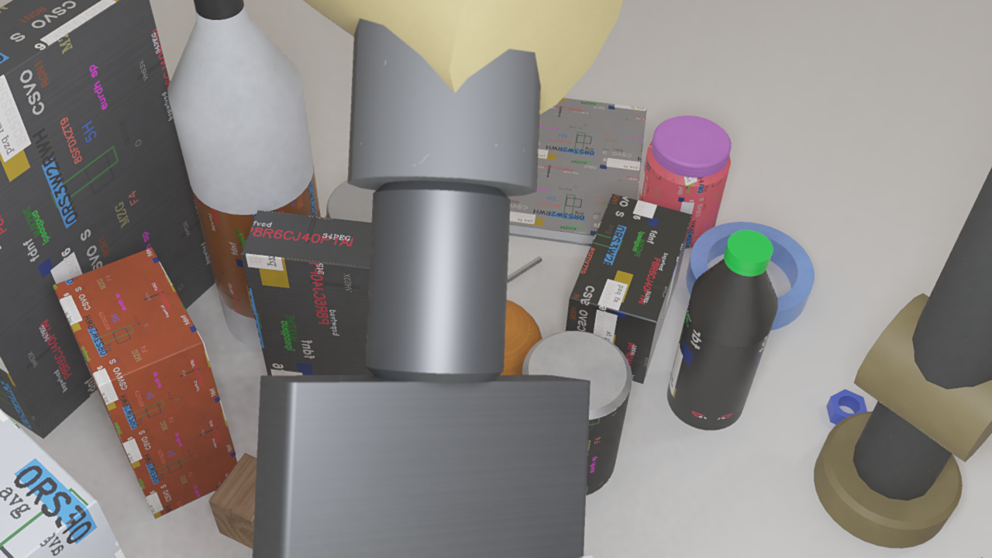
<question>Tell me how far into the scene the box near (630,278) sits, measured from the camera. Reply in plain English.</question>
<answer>The photo places the box near (630,278) at a depth of 82.3 cm.</answer>
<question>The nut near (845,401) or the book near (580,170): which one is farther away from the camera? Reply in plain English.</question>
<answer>Of the nut near (845,401) and the book near (580,170), the more remote from the camera is the book.</answer>
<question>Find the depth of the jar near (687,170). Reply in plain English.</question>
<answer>The depth at the jar near (687,170) is 87.9 cm.</answer>
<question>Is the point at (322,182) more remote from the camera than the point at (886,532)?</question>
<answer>Yes</answer>
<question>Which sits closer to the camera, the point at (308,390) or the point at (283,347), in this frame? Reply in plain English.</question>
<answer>Looking at the point at (308,390) and the point at (283,347), what sits nearer the lens is the point at (308,390).</answer>
